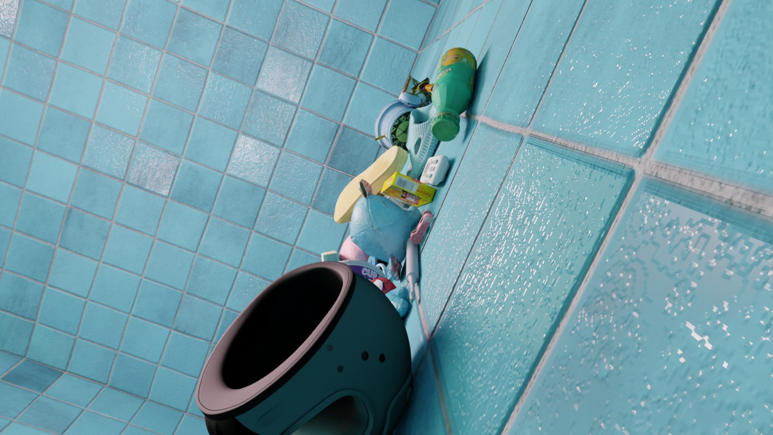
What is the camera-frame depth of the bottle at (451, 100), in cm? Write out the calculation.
Opposite edges: (460, 47), (441, 141)
Actual size across the view ≈ 16.2 cm
Size in pixels = √((460 − 441)² + (141 − 47)²) = 96 px
Focal length ≈ 550 px
Distance = focal length × actual size ÷ size in pixels = 550 × 16.2 ÷ 96 = 92.8 cm
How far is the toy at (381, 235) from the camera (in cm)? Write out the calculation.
Opposite edges: (358, 184), (420, 218)
Actual size across the view ≈ 12.5 cm
Size in pixels = √((420 − 358)² + (218 − 184)²) = 71 px
Distance = focal length × actual size ÷ size in pixels = 550 × 12.5 ÷ 71 = 96.8 cm
